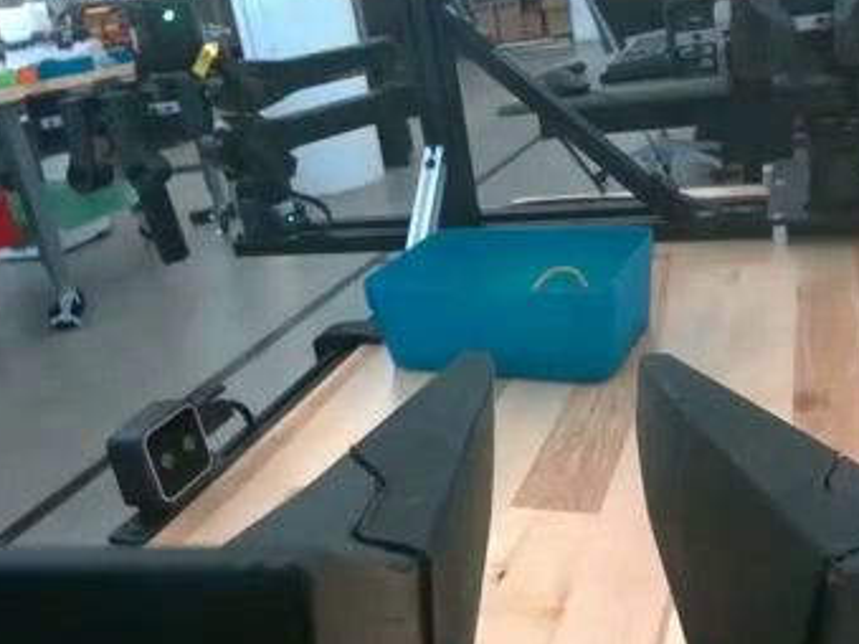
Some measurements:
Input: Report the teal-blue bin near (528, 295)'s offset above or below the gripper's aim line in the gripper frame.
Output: down 15.9 cm
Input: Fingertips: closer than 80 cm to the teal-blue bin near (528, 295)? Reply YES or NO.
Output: YES
